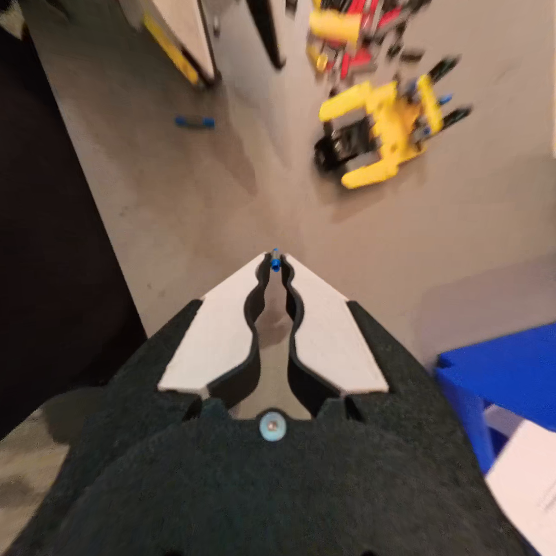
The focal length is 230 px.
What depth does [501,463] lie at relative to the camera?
7.40 inches

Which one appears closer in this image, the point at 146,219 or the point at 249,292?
the point at 249,292

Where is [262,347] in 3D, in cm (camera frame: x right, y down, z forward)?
(-1.5, 6.9, 23.0)

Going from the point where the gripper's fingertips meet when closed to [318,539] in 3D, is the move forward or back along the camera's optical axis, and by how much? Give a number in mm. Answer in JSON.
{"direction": "back", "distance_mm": 115}

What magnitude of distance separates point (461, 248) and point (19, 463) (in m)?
1.983

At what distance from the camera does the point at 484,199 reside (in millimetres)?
201

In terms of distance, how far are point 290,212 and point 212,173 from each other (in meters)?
0.076

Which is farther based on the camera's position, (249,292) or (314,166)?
(314,166)

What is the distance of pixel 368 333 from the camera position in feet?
0.264

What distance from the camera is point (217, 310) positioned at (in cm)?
9.0

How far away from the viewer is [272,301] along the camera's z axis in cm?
22.2

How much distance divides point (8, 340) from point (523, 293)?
0.422 m

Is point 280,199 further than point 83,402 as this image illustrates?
No

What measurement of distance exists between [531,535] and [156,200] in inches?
15.53

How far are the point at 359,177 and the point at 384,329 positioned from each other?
137 millimetres

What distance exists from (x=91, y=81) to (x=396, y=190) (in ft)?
0.890

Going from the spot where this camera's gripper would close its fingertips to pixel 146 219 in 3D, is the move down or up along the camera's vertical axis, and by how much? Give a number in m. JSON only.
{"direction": "up", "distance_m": 0.038}

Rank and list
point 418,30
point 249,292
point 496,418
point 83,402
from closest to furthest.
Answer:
1. point 249,292
2. point 418,30
3. point 496,418
4. point 83,402

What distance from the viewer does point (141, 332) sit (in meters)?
0.276

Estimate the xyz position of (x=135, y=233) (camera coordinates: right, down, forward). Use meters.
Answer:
(-0.130, -0.041, 0.214)

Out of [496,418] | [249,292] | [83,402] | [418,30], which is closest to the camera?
[249,292]

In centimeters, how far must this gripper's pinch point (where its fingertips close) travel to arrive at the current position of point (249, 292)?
5.8

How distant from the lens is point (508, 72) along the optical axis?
0.185 m

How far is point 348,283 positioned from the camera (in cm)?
21.7

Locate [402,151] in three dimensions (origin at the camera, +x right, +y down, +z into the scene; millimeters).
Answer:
(98, -100, 183)

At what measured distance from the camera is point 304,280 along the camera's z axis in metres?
0.108

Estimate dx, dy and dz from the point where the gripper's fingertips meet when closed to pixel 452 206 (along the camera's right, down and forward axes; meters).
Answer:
(0.152, -0.048, 0.051)
